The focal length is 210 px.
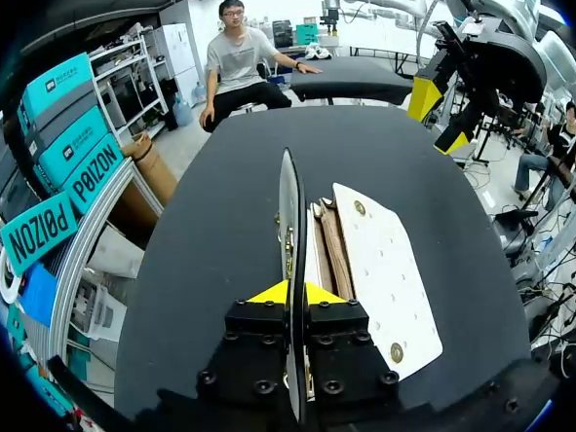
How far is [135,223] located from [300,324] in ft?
4.82

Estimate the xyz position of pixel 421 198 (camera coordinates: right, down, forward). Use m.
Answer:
(0.249, -0.031, 0.328)

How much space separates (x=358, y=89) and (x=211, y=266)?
104.8 centimetres

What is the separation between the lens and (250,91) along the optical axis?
131.8cm

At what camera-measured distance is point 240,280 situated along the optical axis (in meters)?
0.28

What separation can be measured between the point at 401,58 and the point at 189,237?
5489 mm

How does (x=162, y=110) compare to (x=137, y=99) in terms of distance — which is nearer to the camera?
(x=137, y=99)

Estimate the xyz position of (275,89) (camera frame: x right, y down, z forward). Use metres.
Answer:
(-0.104, -0.948, 1.333)

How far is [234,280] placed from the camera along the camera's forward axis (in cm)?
28.4

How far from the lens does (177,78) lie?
2.93 meters

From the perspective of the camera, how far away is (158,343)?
0.22 meters

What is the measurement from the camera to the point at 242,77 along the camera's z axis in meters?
1.30

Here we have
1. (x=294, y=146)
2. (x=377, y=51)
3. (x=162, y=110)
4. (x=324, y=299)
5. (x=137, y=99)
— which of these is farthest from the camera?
(x=377, y=51)

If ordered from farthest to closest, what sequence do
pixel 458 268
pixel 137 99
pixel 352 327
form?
pixel 137 99 > pixel 458 268 > pixel 352 327

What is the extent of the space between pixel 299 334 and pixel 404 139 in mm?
546

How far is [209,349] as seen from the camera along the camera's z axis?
0.717ft

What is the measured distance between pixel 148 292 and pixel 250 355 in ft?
1.07

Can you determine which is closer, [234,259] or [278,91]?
[234,259]

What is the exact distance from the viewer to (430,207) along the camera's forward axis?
0.31 meters

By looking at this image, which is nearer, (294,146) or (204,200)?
(204,200)

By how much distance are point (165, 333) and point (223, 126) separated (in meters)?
0.64

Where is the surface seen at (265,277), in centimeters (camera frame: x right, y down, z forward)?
(-3.2, 8.7, 28.1)

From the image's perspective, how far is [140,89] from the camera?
225.8cm
